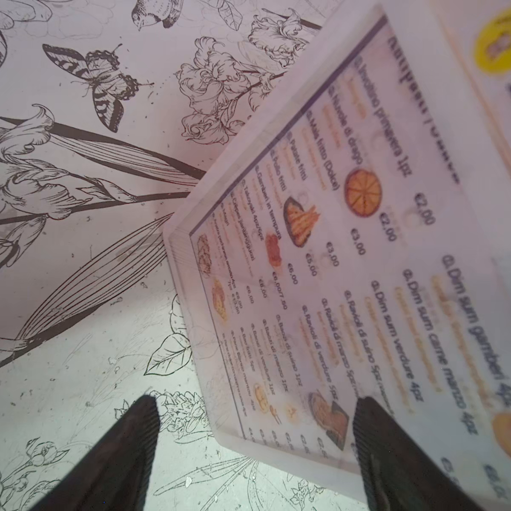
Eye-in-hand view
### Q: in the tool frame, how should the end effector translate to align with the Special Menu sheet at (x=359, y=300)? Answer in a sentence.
You'd go 0.037 m right and 0.024 m up.

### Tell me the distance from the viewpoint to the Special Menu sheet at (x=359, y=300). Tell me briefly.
0.107 m from the camera.

